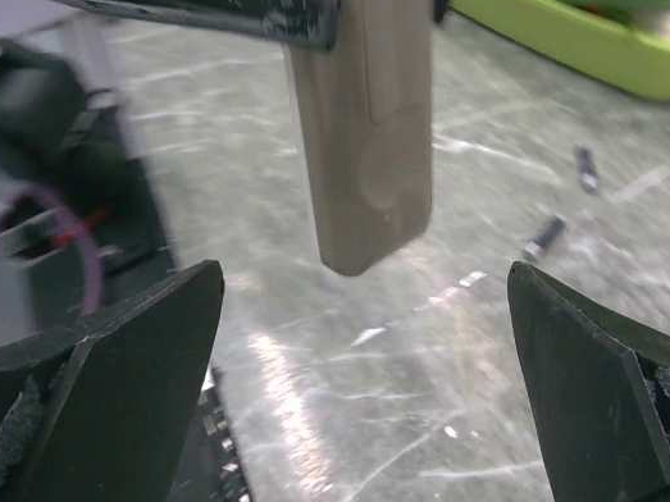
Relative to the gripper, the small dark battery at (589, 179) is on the right.
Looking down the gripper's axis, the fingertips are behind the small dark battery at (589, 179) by 19.9 cm.
